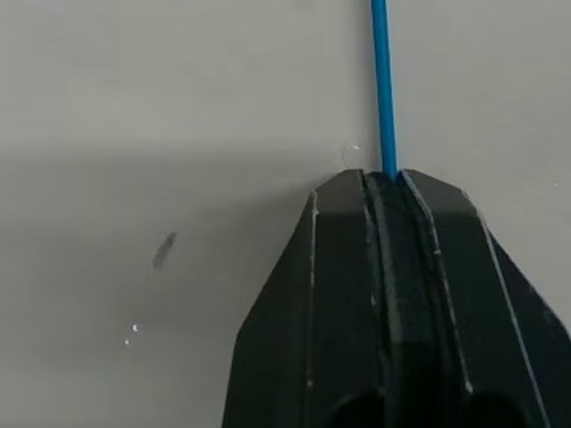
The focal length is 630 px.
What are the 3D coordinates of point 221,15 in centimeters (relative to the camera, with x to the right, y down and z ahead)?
(-1.0, -3.2, 10.0)

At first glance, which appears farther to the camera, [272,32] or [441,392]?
[272,32]

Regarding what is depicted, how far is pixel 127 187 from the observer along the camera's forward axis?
106 millimetres

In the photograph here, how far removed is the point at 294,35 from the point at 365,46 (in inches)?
0.46

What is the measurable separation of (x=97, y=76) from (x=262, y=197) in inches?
1.31

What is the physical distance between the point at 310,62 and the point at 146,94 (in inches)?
1.08

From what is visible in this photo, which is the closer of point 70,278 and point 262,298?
point 262,298

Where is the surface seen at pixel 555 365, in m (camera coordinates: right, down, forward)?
(0.026, 0.015, 0.059)

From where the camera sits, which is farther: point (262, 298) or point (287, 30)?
point (287, 30)

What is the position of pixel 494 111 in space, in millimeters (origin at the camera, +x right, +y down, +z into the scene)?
(36, -17, 101)

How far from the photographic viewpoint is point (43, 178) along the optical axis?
0.354 feet

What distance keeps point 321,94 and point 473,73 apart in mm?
26

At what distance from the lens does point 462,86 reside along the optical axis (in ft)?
0.333

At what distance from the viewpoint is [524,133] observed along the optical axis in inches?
3.99

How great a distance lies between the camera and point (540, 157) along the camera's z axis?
0.102 metres

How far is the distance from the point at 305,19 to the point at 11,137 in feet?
0.171

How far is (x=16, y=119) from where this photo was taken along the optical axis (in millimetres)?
107

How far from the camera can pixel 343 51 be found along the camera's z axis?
98 mm

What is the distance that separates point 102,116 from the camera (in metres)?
0.105

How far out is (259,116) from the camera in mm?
102

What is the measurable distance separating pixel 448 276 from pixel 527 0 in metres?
0.058
